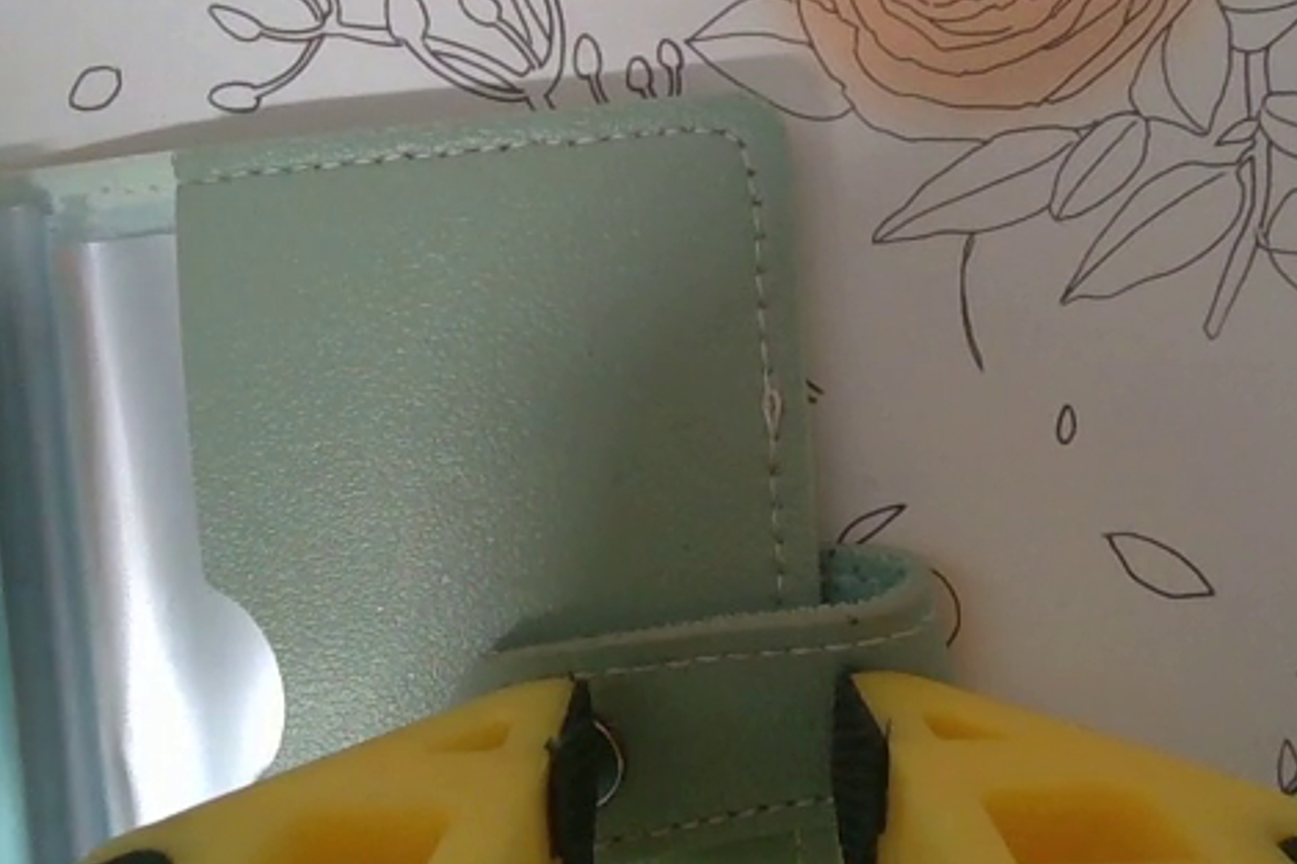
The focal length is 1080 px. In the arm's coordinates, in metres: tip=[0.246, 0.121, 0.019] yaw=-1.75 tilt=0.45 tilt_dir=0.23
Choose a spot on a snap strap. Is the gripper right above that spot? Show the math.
Snap strap: pixel (724, 644)
Where the gripper would land: (721, 718)
Gap right in the image ≈ 0.001 m
Gap up in the image ≈ 0.007 m
Image right, in the arm's axes = (cos(yaw), sin(yaw)) = (cos(-1.75), sin(-1.75)) = (-0.178, -0.984)
Image up, in the arm's axes = (-sin(yaw), cos(yaw)) = (0.984, -0.178)
Move = gap right * image right + gap up * image up = 0.001 * (-0.178, -0.984) + 0.007 * (0.984, -0.178) = (0.007, -0.002) m
New position = tip + move = (0.246, 0.121) + (0.007, -0.002) = (0.253, 0.119) m
Length of the move = sqrt(0.007^2 + (-0.002)^2) = 0.007 m
Lined up (within 0.02 m)? 0.007 < 0.02, so yes
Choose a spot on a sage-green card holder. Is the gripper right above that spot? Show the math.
Sage-green card holder: pixel (478, 401)
Where the gripper would land: (721, 718)
Gap right in the image ≈ -0.022 m
Gap up in the image ≈ 0.028 m
Image right, in the arm's axes = (cos(yaw), sin(yaw)) = (cos(-1.75), sin(-1.75)) = (-0.178, -0.984)
Image up, in the arm's axes = (-sin(yaw), cos(yaw)) = (0.984, -0.178)
Move = gap right * image right + gap up * image up = -0.022 * (-0.178, -0.984) + 0.028 * (0.984, -0.178) = (0.031, 0.017) m
New position = tip + move = (0.246, 0.121) + (0.031, 0.017) = (0.277, 0.138) m
Length of the move = sqrt(0.031^2 + 0.017^2) = 0.035 m
Lined up (within 0.02 m)? 0.035 >= 0.02, so no
